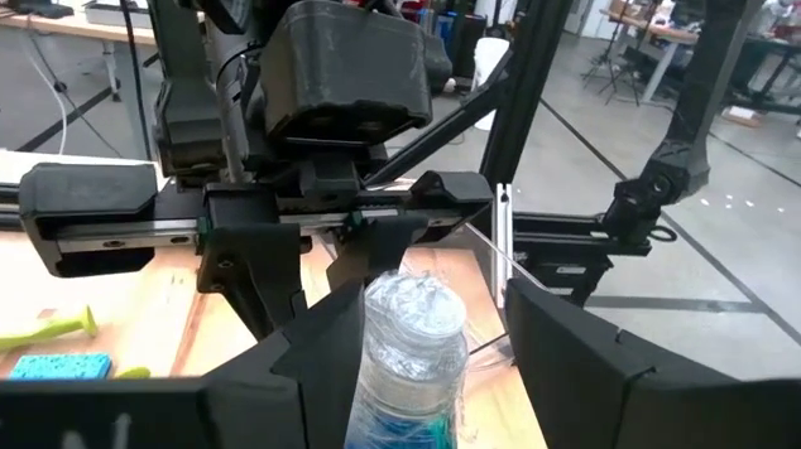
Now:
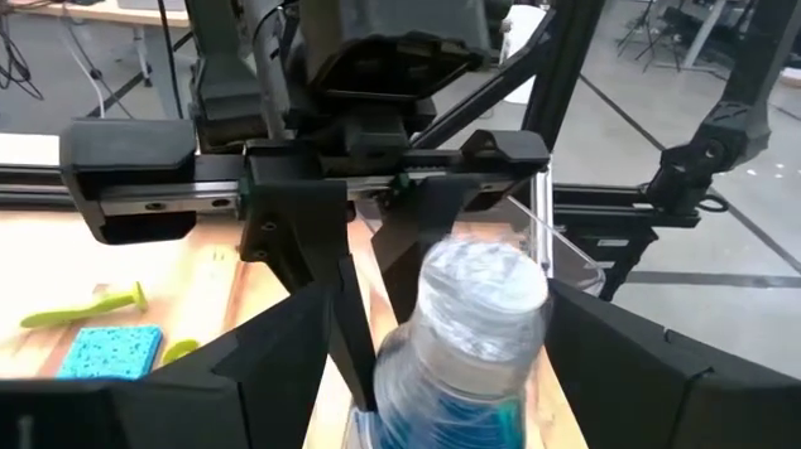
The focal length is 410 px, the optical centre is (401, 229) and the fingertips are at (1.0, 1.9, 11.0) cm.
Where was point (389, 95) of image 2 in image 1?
[344, 142]
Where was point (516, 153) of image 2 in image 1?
[461, 194]
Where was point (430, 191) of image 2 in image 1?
[379, 229]
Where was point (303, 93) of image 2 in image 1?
[262, 140]
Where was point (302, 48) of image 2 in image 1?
[261, 101]
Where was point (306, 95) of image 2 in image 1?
[265, 141]
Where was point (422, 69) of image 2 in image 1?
[373, 124]
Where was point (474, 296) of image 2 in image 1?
[404, 324]
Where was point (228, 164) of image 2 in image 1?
[187, 203]
